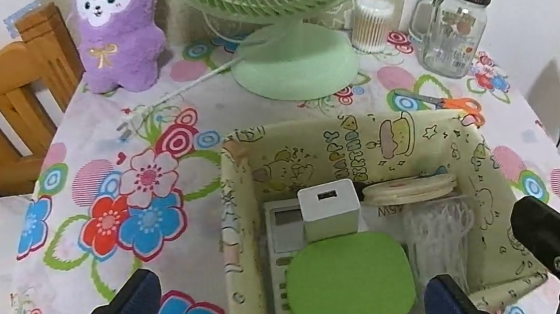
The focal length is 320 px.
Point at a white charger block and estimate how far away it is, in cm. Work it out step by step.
Position in the image: (331, 208)
Opposite edges: (301, 216), (359, 203)
Apparent size = √((359 − 301)² + (216 − 203)²) = 59 px
True size ≈ 3.9 cm
Distance from the camera = focal length × true size ÷ apparent size = 320 × 3.9 ÷ 59 = 21.2 cm
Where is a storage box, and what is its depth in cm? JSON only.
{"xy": [265, 161], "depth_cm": 24.0}
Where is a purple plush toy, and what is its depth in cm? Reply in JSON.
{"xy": [121, 40], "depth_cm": 33.9}
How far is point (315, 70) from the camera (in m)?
0.386
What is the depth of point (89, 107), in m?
0.388
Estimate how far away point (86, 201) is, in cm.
30.0
